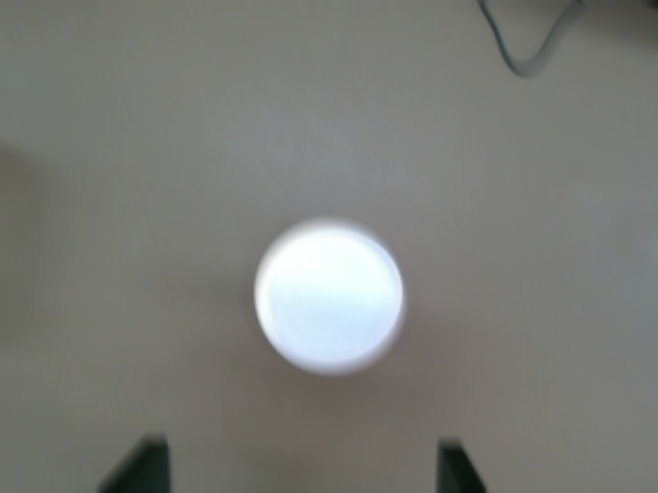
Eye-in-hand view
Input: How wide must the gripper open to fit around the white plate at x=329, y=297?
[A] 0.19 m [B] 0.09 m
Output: A
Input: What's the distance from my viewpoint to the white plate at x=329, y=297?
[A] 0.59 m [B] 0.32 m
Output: A
